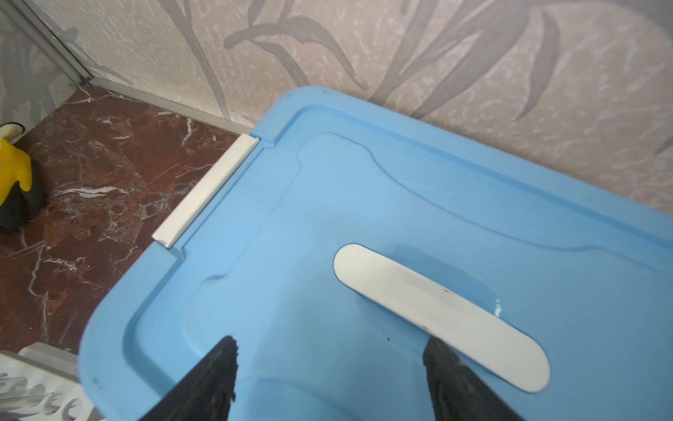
you need to point at the blue lid at x=364, y=200 - up or down in your camera picture?
Answer:
Up
Does the end effector need a leftward or rightward shift to align with the blue lid at x=364, y=200?
Answer:
Right
would 0.18 m of forward travel leave the gripper short of the blue lid at x=364, y=200
Answer:
No
